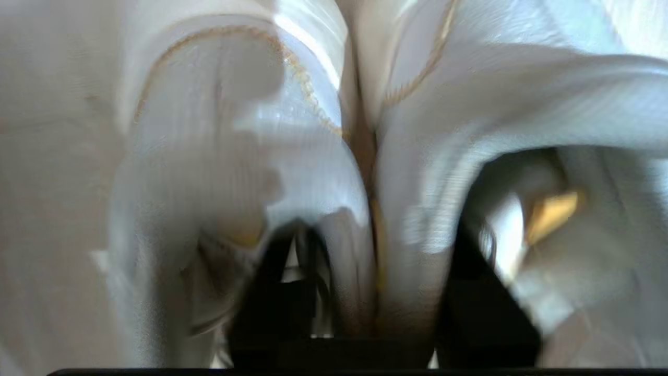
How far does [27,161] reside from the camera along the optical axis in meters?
0.24

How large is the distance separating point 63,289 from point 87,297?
0.02 metres

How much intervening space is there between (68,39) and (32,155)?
8.6cm

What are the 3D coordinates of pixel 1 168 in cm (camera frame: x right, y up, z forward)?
(-23.6, 1.4, 23.4)

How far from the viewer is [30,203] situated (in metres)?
0.24

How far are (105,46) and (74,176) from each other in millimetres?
97

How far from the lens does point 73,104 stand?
231 mm

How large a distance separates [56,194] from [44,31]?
112 mm

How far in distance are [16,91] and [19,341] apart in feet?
0.67

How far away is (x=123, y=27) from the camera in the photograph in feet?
0.73

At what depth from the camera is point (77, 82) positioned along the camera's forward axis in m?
0.23

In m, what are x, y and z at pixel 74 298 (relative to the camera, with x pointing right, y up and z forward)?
(-0.216, -0.092, 0.274)

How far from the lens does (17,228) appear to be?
0.815 feet

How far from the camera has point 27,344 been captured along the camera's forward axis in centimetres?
27.8

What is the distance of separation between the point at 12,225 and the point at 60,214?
33 millimetres

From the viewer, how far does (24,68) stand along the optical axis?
219 millimetres

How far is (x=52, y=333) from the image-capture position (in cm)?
27.9

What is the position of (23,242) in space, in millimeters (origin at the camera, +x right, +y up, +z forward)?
(-237, -41, 252)
